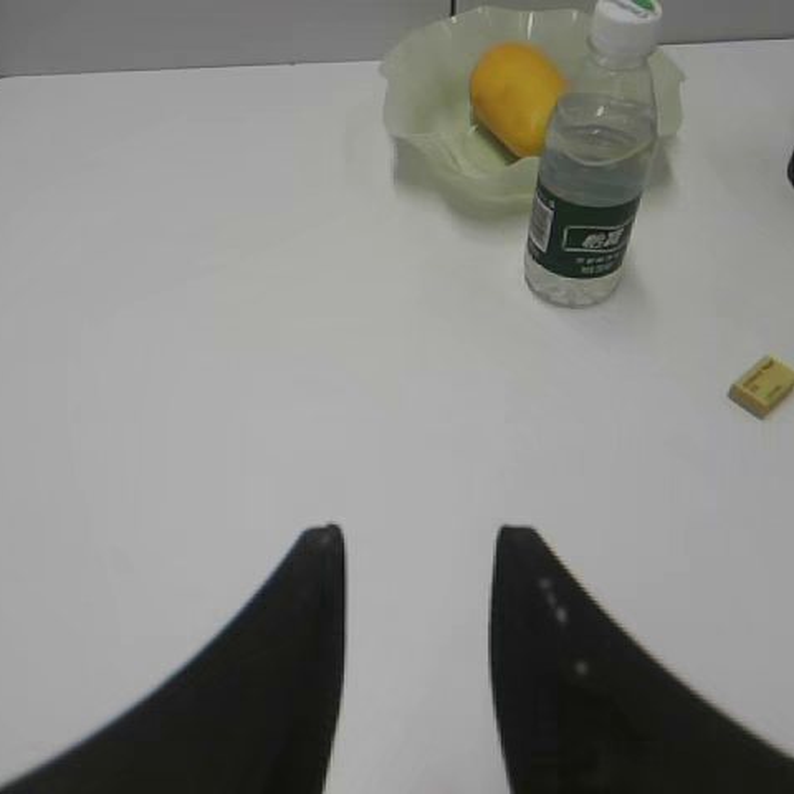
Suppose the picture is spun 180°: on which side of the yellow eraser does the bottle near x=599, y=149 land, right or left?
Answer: Right
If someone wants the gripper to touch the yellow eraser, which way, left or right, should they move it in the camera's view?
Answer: Right
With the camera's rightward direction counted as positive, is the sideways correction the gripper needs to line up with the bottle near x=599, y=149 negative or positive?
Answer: Positive
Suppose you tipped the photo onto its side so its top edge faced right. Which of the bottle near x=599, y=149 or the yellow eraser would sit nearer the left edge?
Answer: The yellow eraser
